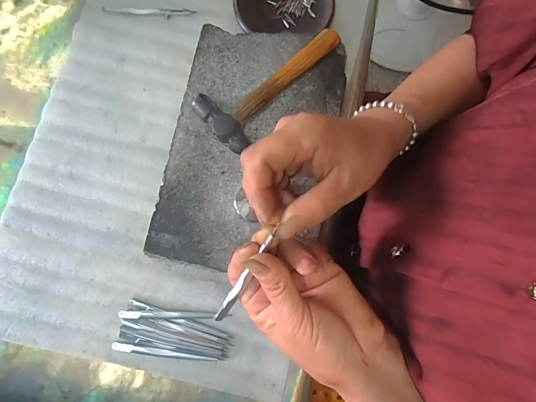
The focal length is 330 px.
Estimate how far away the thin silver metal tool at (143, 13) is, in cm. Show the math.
Edges: (103, 12), (196, 14)
Actual size parallel to the image plane ≈ 10.8 cm
Apparent size = sqrt((196 - 103)^2 + (14 - 12)^2) = 93 px
Distance = focal length * actual size / apparent size = 330 * 10.8 / 93 = 38.3 cm
